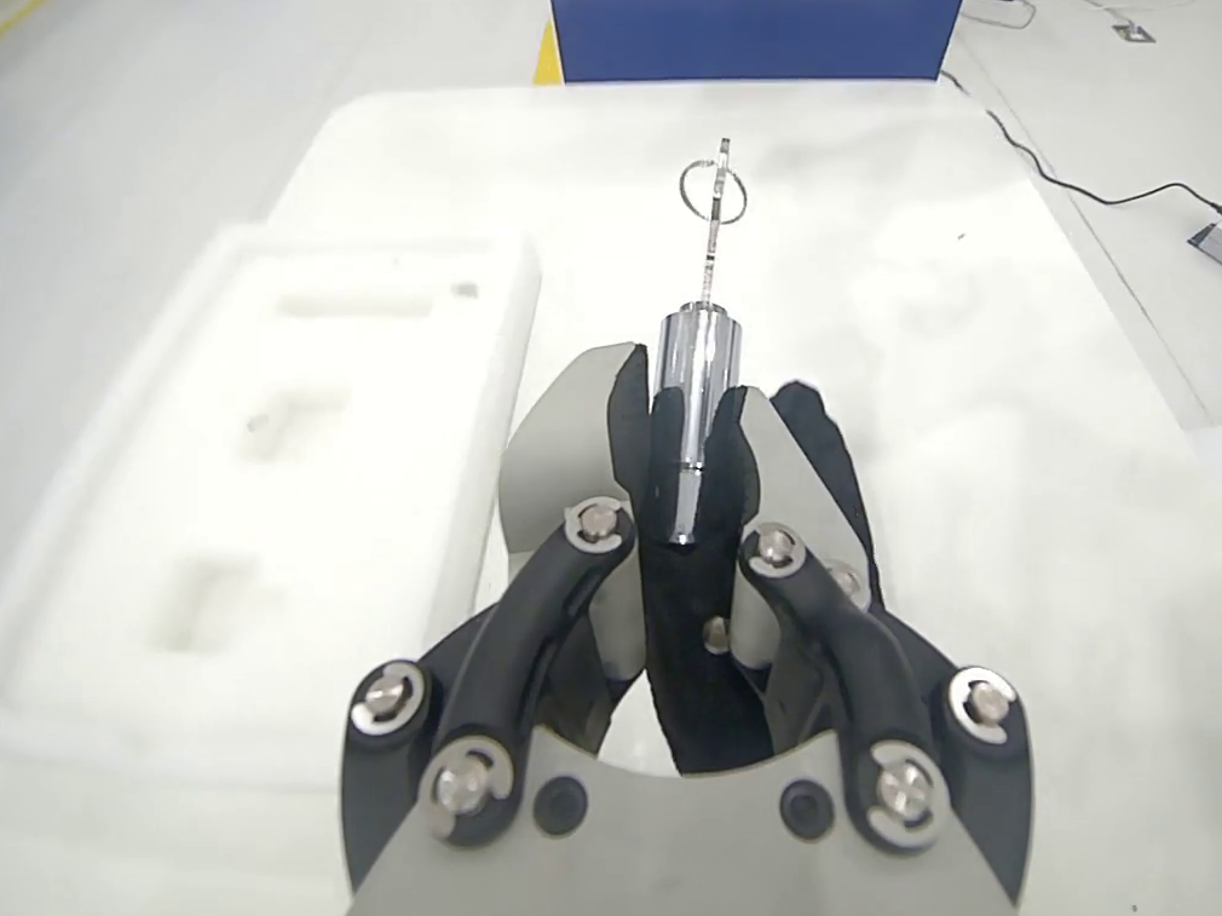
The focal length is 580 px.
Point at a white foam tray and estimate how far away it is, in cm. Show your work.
Position in the image: (271, 507)
Edge pixels: (145, 774), (419, 243)
Apparent size = sqrt((419 - 145)**2 + (774 - 243)**2) = 598 px
Actual size ~ 28.8 cm
Depth = focal length * actual size / apparent size = 580 * 28.8 / 598 = 27.9 cm
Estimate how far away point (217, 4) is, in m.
2.08
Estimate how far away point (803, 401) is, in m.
0.30
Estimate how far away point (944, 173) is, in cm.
46.1
